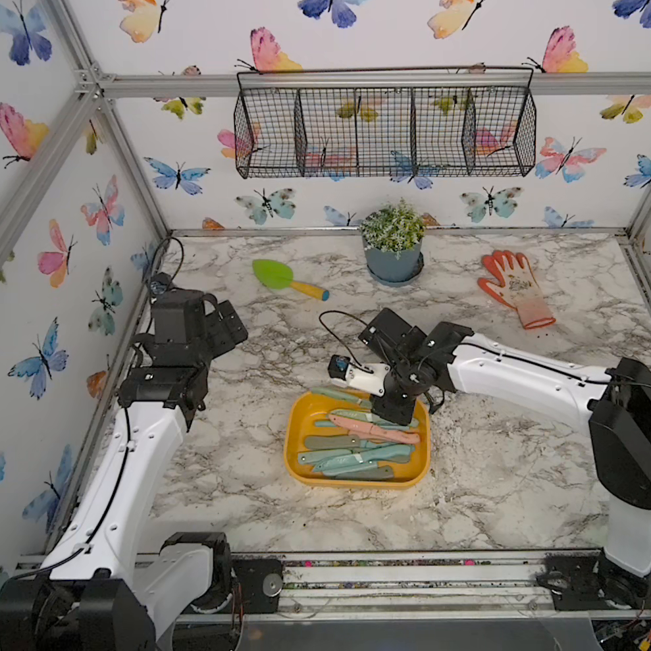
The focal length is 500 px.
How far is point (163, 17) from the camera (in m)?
0.88
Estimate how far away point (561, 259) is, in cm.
117.8
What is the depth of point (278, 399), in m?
0.95
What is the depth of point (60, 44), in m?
0.87
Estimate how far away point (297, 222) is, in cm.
125.8
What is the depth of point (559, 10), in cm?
87.5
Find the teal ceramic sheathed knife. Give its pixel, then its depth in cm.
(325, 463), 85.8 cm
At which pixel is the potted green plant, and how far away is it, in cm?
(393, 233), 101.3 cm
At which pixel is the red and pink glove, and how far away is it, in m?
(515, 284), 1.107 m
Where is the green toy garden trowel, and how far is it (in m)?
(278, 276), 1.153 m
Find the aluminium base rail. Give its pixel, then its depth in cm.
(264, 586), 75.0 cm
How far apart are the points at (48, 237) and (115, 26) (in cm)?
39.4
